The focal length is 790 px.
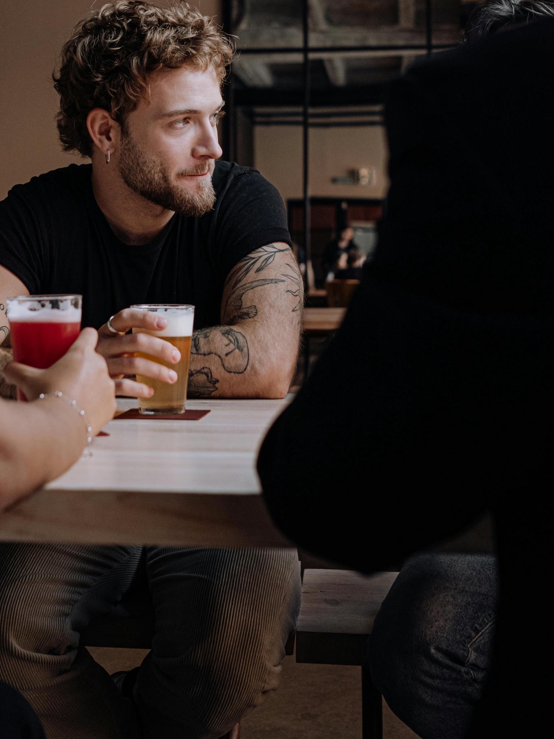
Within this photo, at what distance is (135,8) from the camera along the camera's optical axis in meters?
1.77

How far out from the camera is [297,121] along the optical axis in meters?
9.62

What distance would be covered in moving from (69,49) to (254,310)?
844 mm

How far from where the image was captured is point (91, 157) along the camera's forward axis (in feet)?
6.04

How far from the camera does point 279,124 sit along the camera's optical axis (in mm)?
9470

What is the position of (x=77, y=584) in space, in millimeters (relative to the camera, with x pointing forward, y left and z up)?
(1161, 292, -314)

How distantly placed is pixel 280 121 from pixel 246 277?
836 centimetres

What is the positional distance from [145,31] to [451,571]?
4.20ft

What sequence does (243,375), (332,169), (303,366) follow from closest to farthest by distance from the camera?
1. (243,375)
2. (303,366)
3. (332,169)

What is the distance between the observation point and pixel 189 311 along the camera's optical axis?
108 centimetres

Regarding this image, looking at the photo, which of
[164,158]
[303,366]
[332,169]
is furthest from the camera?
[332,169]

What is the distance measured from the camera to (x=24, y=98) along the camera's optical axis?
198 inches

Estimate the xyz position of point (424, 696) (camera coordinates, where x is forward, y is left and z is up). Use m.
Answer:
(1.05, -0.20, -0.44)

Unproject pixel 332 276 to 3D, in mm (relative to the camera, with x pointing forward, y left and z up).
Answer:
(5867, -413, 687)

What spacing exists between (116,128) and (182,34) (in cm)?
25

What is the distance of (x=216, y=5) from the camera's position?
486cm

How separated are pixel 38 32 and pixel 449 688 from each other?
4986 millimetres

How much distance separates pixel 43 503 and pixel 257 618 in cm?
50

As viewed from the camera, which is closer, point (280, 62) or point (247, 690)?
point (247, 690)

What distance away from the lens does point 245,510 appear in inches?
25.9

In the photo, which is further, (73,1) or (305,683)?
(73,1)

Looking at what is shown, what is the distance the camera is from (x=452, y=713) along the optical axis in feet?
3.44

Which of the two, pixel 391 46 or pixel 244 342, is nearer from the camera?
pixel 244 342
